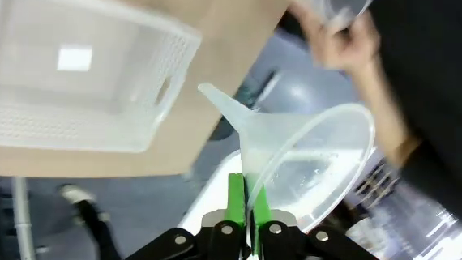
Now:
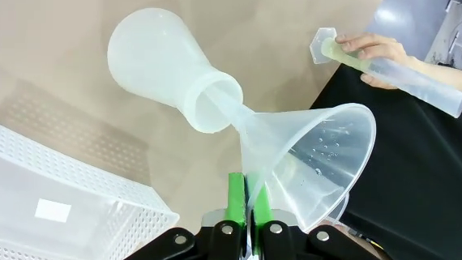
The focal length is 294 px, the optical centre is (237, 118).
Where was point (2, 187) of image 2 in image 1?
[22, 42]
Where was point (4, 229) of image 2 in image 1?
[28, 91]
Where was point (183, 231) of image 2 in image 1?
on the gripper
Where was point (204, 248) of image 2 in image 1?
on the gripper
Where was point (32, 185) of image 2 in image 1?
[52, 33]
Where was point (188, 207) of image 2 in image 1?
[212, 47]
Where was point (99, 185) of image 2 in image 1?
[115, 10]
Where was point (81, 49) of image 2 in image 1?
out of view
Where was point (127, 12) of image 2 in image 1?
out of view
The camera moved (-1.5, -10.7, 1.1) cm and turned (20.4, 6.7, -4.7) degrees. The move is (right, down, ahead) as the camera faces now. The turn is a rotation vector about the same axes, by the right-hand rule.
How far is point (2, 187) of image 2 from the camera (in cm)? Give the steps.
Match in image 1: (22, 42)
Lens distortion: too large to triangulate
Depth by eye ~ 28.6 cm
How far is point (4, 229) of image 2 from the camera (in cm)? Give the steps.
Match in image 1: (28, 91)
Lens distortion: too large to triangulate
Depth by eye ~ 30.4 cm
